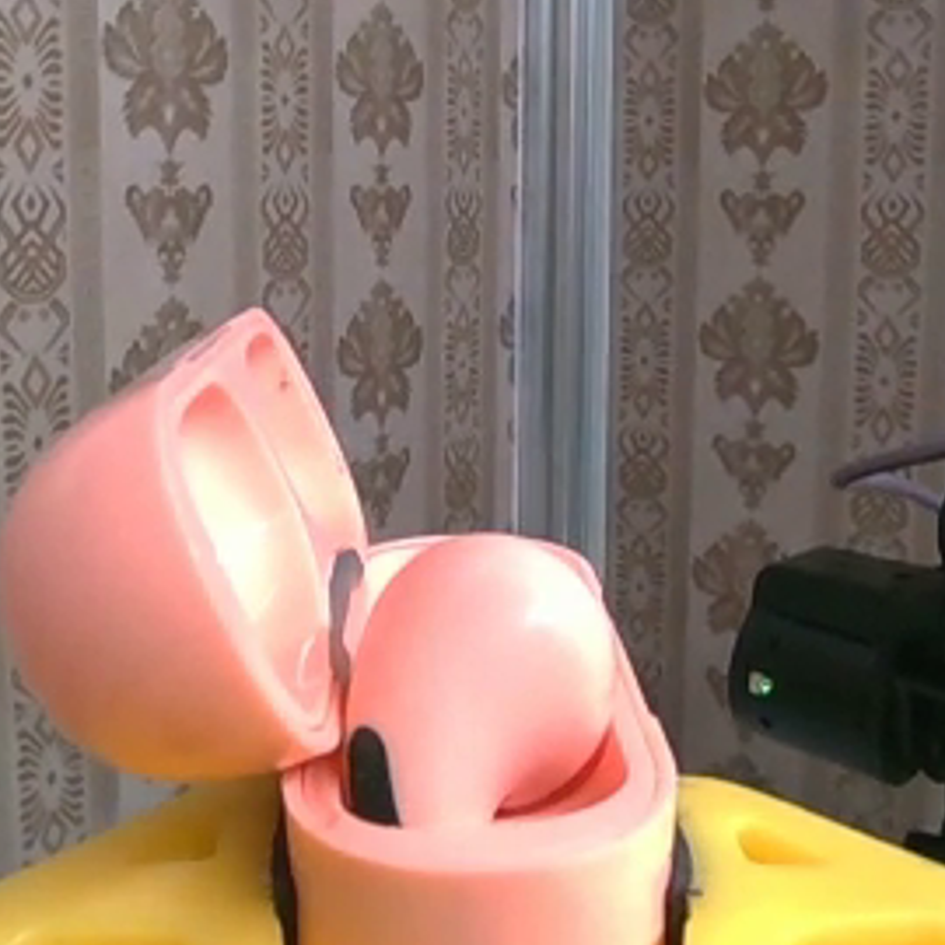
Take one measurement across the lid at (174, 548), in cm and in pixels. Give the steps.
Actual size ≈ 2.0 cm
Edges: (107, 403), (277, 768)
Size in pixels = √((277 − 107)² + (768 − 403)²) = 403 px
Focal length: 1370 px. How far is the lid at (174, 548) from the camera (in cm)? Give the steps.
Depth = focal length × actual size / size in pixels = 1370 × 2.0 / 403 = 6.8 cm
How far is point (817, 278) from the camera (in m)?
0.720
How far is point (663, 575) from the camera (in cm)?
79.1
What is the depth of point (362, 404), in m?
0.680
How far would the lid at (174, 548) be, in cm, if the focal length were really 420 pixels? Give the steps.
Depth = focal length × actual size / size in pixels = 420 × 2.0 / 403 = 2.1 cm
